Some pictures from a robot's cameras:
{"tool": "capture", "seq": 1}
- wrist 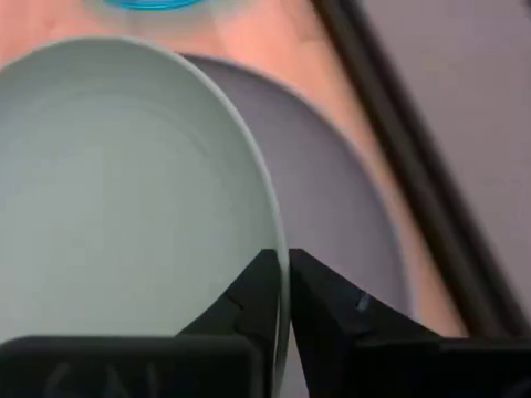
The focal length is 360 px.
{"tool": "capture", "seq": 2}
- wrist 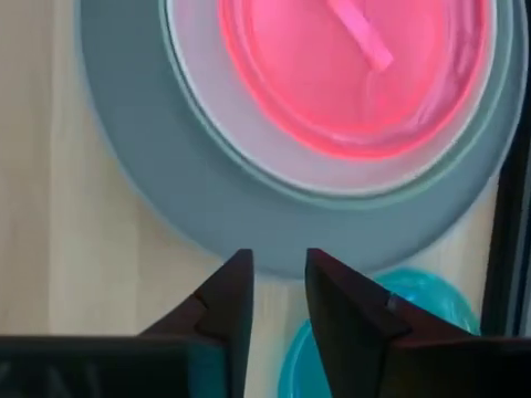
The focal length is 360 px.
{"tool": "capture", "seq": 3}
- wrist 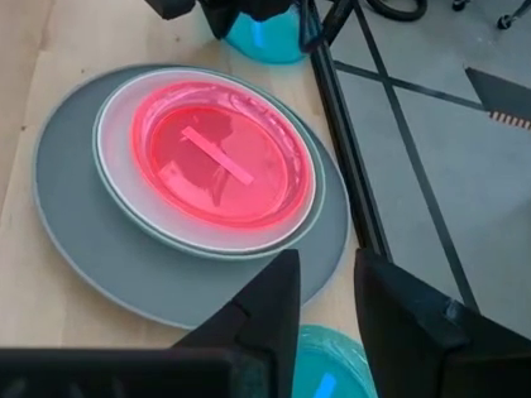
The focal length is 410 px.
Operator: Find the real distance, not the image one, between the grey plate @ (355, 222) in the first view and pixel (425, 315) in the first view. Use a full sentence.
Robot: A string stretched from the grey plate @ (355, 222) in the first view to pixel (425, 315) in the first view would measure 5.4 cm.
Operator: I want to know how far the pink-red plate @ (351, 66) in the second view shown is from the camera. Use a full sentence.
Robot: Seen from the camera, the pink-red plate @ (351, 66) in the second view shown lies at a depth of 20.3 cm.
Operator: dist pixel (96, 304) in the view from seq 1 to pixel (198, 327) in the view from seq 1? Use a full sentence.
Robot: The Euclidean distance from pixel (96, 304) in the view from seq 1 to pixel (198, 327) in the view from seq 1 measures 8.3 cm.
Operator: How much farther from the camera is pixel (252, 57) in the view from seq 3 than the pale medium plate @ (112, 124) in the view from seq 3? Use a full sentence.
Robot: Pixel (252, 57) in the view from seq 3 is farther from the camera than the pale medium plate @ (112, 124) in the view from seq 3 by 17.3 cm.
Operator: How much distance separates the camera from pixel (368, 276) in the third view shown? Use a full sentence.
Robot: In camera coordinates, pixel (368, 276) in the third view shown has a depth of 8.9 cm.
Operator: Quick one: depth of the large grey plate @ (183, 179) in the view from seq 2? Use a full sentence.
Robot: The distance from the camera to the large grey plate @ (183, 179) in the view from seq 2 is 18.9 cm.
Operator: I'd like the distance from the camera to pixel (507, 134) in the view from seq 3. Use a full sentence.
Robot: The range from the camera to pixel (507, 134) in the view from seq 3 is 253.5 cm.
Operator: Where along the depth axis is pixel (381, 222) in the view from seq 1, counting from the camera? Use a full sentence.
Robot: Pixel (381, 222) in the view from seq 1 has a depth from the camera of 17.3 cm.
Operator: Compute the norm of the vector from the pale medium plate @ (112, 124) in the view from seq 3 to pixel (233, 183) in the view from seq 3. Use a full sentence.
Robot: The distance separating the pale medium plate @ (112, 124) in the view from seq 3 and pixel (233, 183) in the view from seq 3 is roughly 10.6 cm.
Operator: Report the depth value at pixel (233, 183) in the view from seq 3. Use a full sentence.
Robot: The z-distance from the camera to pixel (233, 183) in the view from seq 3 is 35.2 cm.
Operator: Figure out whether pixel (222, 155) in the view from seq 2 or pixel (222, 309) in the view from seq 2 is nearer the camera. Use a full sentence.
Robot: Of pixel (222, 309) in the view from seq 2 and pixel (222, 155) in the view from seq 2, the shallower in depth is pixel (222, 309) in the view from seq 2.
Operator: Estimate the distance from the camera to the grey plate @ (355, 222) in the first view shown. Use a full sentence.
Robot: The grey plate @ (355, 222) in the first view shown lies at roughly 17.4 cm from the camera.
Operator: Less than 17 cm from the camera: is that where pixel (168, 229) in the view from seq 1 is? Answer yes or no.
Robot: yes
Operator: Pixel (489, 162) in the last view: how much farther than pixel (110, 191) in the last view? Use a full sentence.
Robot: From the camera, pixel (489, 162) in the last view is more distant than pixel (110, 191) in the last view by 199.6 cm.
